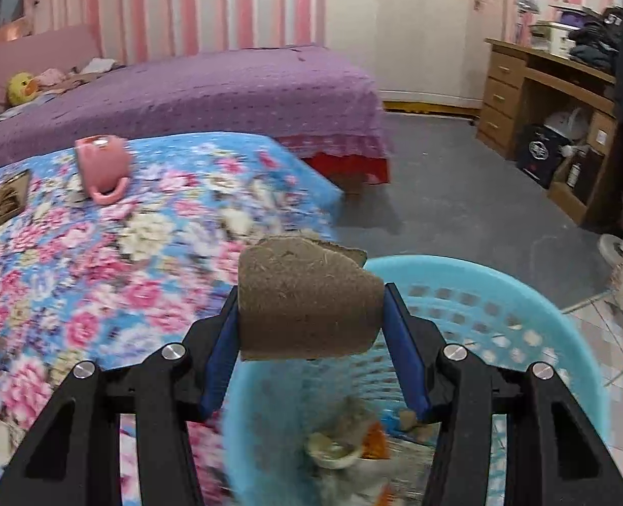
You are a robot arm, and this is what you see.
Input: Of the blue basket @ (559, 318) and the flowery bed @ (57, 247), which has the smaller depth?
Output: the blue basket
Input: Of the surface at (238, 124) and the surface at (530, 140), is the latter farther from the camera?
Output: yep
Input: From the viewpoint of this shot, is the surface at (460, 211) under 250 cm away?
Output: yep
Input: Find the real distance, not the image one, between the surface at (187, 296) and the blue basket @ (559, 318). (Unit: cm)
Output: ~28.4 cm
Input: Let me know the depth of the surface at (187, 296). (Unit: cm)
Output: ~21.7 cm
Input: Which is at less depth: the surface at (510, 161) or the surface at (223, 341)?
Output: the surface at (223, 341)
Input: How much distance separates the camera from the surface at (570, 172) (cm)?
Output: ~119.2 cm
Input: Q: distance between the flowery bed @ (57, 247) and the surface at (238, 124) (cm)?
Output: ~80.4 cm
